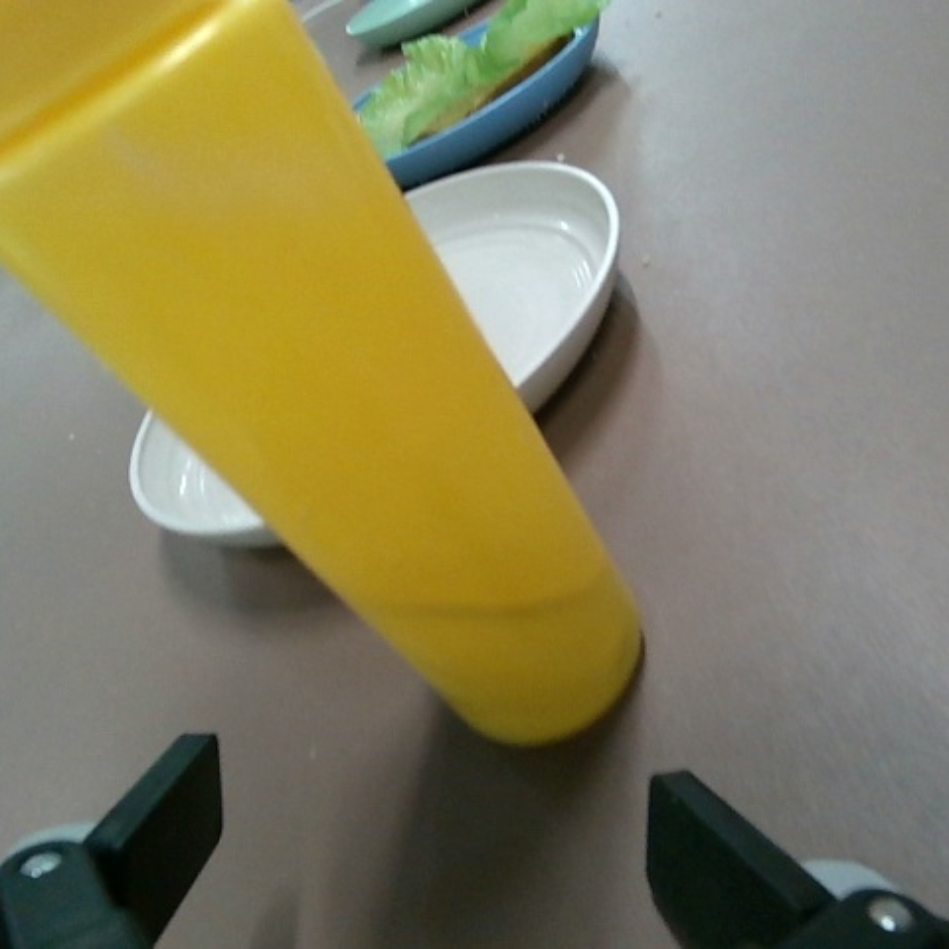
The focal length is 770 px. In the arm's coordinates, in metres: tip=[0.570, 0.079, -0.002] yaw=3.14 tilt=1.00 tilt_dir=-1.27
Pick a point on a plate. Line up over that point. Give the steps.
Plate: at (524, 232)
Where the gripper would land: (454, 759)
Gap right in the image ≈ 0.030 m
Gap up in the image ≈ 0.207 m
Image right, in the arm's axes = (cos(yaw), sin(yaw)) = (cos(3.14), sin(3.14)) = (-1.000, 0.002)
Image up, in the arm's axes = (-sin(yaw), cos(yaw)) = (-0.002, -1.000)
Move = gap right · image right + gap up · image up = 0.030 · (-1.000, 0.002) + 0.207 · (-0.002, -1.000) = (-0.030, -0.207) m
Goal = tip + move = (0.570, 0.079) + (-0.030, -0.207) = (0.540, -0.128) m
Length of the move = √((-0.030)² + (-0.207)²) = 0.209 m
Lined up to begin with (within 0.02 m)? 0.209 ≥ 0.02, so no
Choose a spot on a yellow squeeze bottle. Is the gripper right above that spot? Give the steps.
Yellow squeeze bottle: at (176, 178)
Where the gripper would land: (454, 759)
Gap right in the image ≈ 0.034 m, ignoring height (the point only appears left of the landing spot because of the viewpoint)
Gap up in the image ≈ -0.002 m
Image right, in the arm's axes = (cos(yaw), sin(yaw)) = (cos(3.14), sin(3.14)) = (-1.000, 0.002)
Image up, in the arm's axes = (-sin(yaw), cos(yaw)) = (-0.002, -1.000)
Move = gap right · image right + gap up · image up = 0.034 · (-1.000, 0.002) + (-0.002) · (-0.002, -1.000) = (-0.034, 0.002) m
Goal = tip + move = (0.570, 0.079) + (-0.034, 0.002) = (0.536, 0.081) m
Length of the move = √((-0.034)² + 0.002²) = 0.034 m
Lined up (within 0.02 m)? 0.034 ≥ 0.02, so no
